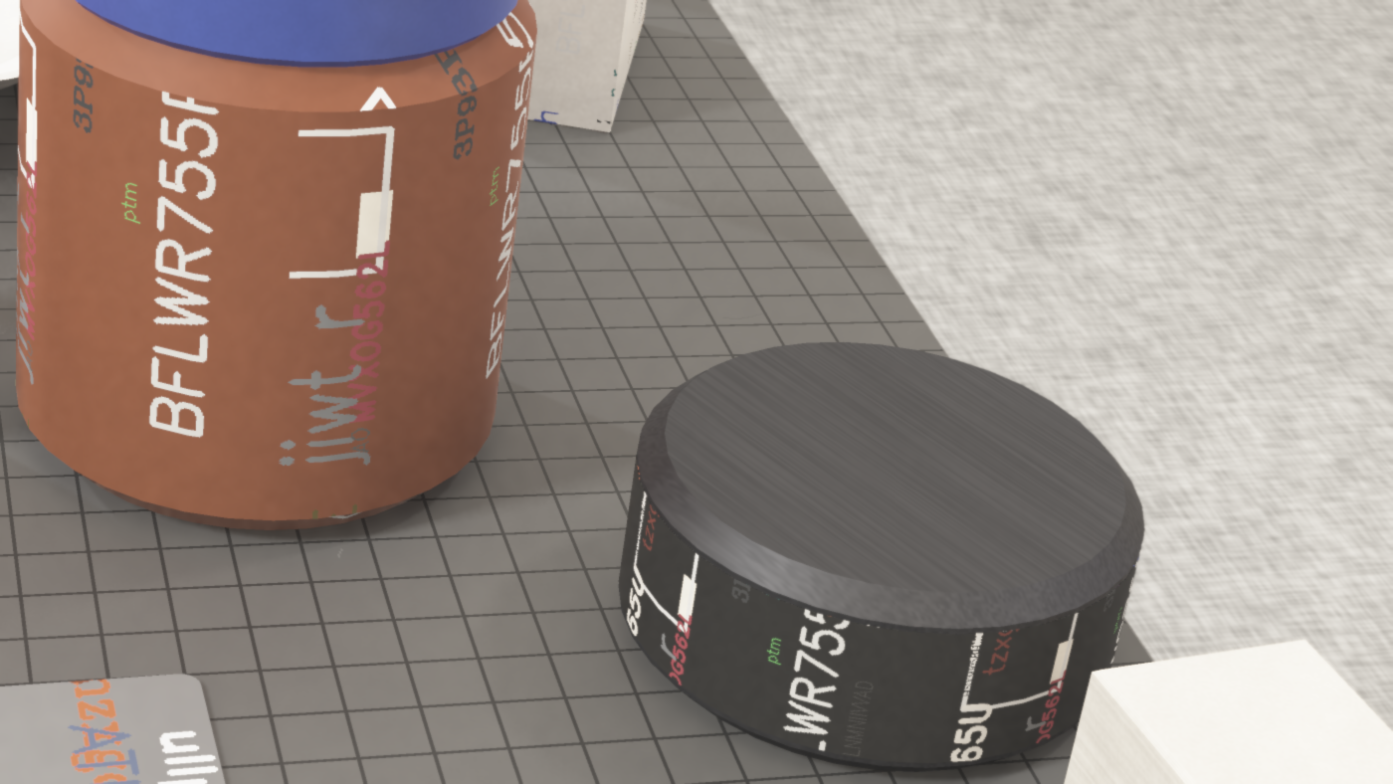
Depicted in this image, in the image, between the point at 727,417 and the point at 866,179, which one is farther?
the point at 866,179

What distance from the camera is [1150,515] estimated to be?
2.144 m

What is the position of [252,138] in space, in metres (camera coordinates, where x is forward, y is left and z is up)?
(0.436, 0.070, 0.040)

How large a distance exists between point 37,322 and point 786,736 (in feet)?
0.482

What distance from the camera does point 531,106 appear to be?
25.00 inches

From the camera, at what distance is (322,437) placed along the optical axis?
467 millimetres

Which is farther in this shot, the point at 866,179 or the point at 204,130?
the point at 866,179

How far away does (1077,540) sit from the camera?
0.446 meters

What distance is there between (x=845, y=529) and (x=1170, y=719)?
6.4cm

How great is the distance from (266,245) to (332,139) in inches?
0.84

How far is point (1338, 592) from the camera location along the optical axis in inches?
82.08

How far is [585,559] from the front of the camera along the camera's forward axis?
48.6cm

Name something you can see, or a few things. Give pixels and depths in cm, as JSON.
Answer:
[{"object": "can", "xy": [878, 555], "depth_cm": 43.5}]

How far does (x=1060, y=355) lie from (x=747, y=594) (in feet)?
6.369

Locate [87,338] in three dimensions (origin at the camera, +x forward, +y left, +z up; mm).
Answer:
(464, 101, 9)

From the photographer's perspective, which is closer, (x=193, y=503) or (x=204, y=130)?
(x=204, y=130)

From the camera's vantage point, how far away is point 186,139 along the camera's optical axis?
1.436 feet

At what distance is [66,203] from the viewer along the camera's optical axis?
456 millimetres
